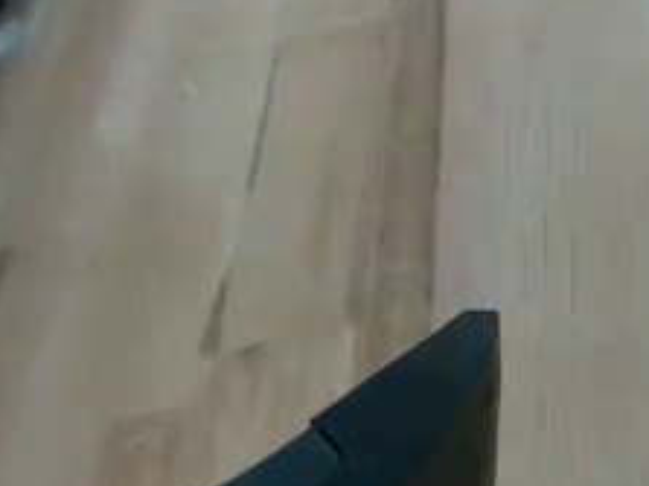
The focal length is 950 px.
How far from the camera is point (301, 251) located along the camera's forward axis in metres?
0.248

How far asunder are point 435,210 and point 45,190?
14.1cm

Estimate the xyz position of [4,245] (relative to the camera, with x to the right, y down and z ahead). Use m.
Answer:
(-0.093, 0.000, 0.314)

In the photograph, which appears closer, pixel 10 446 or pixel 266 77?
pixel 10 446

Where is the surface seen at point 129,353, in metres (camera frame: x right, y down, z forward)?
(-0.047, 0.028, 0.261)

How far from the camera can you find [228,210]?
0.271 meters

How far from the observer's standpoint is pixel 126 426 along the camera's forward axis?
24.7 centimetres

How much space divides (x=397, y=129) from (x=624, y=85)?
6.3 centimetres

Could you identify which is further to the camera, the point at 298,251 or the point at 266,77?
the point at 266,77

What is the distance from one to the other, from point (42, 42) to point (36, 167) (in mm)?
65

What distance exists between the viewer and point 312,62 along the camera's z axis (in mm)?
287

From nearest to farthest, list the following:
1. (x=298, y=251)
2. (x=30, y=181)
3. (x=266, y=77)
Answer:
1. (x=298, y=251)
2. (x=266, y=77)
3. (x=30, y=181)

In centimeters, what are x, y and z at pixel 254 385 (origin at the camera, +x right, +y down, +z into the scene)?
(-1.5, 3.3, 23.3)

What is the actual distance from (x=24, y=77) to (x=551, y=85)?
207mm

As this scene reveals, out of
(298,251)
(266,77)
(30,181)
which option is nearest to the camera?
(298,251)

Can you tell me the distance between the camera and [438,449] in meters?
0.075

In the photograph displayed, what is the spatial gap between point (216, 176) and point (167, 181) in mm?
18

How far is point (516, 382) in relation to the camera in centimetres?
19.5

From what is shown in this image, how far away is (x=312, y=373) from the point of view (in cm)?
22.6

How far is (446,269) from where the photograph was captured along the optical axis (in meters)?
0.221

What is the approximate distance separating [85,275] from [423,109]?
0.106 meters

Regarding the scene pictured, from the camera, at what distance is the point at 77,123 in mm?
331
